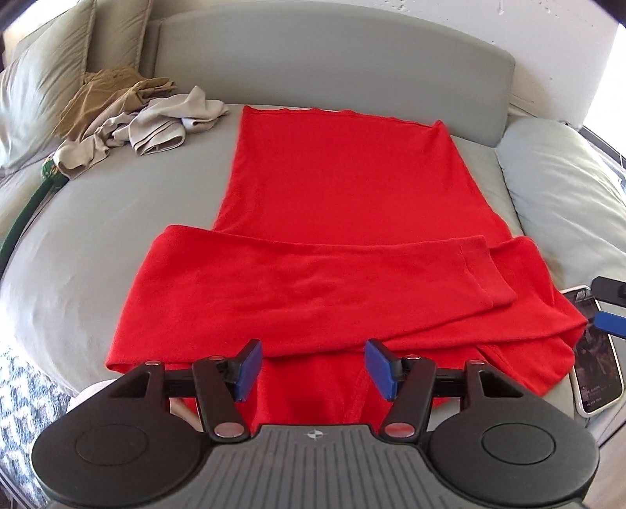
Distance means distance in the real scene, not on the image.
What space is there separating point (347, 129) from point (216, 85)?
0.36m

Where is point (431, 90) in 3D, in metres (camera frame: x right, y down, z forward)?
(0.247, -0.396, 0.494)

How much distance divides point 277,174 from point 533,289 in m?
0.36

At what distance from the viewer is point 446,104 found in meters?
0.50

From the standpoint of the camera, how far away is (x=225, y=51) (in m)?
0.51

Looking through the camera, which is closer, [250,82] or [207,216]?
[207,216]

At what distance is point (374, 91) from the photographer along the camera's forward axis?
1.703ft

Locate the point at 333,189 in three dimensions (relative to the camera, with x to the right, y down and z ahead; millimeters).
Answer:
(22, -112, 368)

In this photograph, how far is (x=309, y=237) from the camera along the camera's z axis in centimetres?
30.8

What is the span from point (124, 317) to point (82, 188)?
33.1 cm

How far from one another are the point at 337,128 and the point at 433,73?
273mm

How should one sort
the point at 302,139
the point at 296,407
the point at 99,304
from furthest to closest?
1. the point at 302,139
2. the point at 99,304
3. the point at 296,407

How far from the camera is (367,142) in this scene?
17.80 inches

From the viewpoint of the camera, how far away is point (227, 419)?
6.3cm

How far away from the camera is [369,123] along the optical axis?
1.613 feet

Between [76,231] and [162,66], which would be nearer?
[76,231]

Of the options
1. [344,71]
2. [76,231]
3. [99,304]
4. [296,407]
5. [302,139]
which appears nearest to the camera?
[296,407]

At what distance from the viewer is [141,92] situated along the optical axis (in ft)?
1.36

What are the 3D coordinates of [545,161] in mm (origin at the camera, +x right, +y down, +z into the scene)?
(459, -227, 411)

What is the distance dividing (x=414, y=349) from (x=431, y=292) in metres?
0.07

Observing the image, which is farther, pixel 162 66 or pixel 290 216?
pixel 162 66

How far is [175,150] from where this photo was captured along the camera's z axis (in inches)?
16.38

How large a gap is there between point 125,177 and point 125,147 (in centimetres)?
13.3
